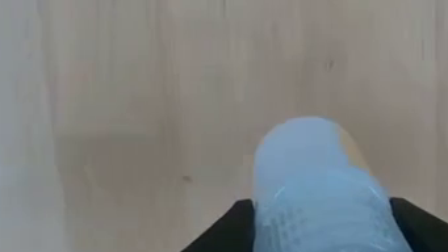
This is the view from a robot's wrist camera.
How far is the spot at (336, 32) to the spot at (306, 156) in centimetres?
Answer: 6.4
Depth estimate for the spot at (68, 108), please. Answer in centimetres.
Answer: 17.3
Find the distance between the spot at (308, 208) and the camera. Answer in centimetres.
Answer: 8.2
Check: the spot at (306, 156) nearer than 7 cm to camera? (yes/no)
Answer: No
How far is the spot at (72, 117) from where the picture was taken in centimetres?
Answer: 17.3
Estimate how far from the lens the spot at (232, 165) is. Answer in centimetres.
Answer: 16.3
Does the gap between the lens and the spot at (37, 162) exceed 40 cm? (yes/no)
Answer: No
Give the 3D distance separating the spot at (68, 108) and the spot at (308, 208). Answer in centimetres.
Answer: 12.0
